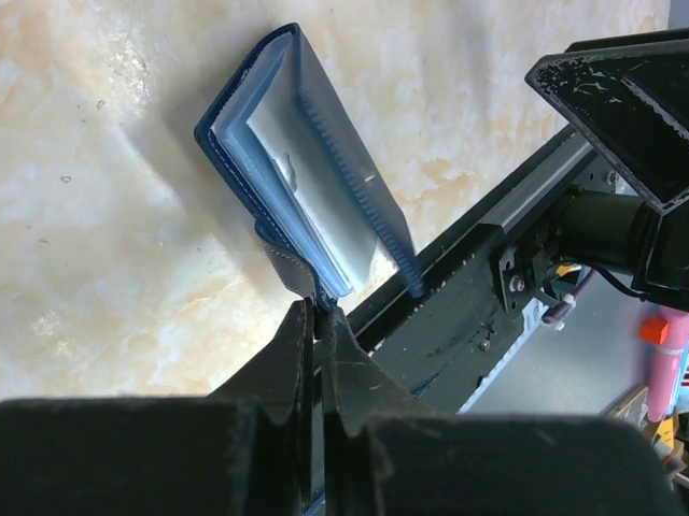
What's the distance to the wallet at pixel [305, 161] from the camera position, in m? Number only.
0.162

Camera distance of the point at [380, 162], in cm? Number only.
25.7

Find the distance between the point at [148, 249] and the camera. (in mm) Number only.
180

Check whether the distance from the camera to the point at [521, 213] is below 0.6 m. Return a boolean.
true

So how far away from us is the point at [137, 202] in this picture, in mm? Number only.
172

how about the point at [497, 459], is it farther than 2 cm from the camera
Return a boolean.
true

